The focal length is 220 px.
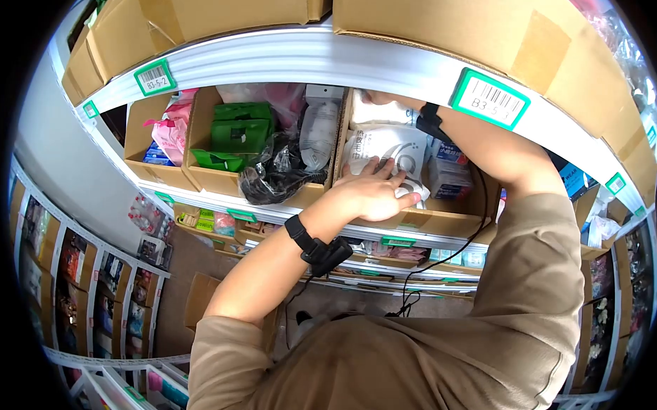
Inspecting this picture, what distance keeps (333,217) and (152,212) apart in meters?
1.89

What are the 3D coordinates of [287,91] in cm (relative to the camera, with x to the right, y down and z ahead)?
(-9.4, -24.7, 42.5)

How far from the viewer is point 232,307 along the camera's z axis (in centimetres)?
24.2

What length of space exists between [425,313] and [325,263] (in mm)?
1461

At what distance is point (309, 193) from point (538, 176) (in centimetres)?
33.3

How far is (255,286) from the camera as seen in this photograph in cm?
25.1

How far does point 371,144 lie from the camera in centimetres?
42.7

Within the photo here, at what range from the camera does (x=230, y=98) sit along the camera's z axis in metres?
0.41

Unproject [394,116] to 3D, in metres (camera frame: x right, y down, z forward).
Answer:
(0.155, -0.212, 0.475)

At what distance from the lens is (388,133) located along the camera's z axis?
0.42 meters

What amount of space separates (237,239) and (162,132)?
456 mm

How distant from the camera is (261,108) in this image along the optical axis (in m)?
0.41

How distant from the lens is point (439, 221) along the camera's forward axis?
0.34 meters

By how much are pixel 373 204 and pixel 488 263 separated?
17.7 centimetres

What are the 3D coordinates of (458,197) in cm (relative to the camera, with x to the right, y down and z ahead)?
(29.3, -1.5, 42.8)

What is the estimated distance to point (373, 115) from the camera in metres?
0.47

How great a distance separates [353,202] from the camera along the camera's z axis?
0.935ft
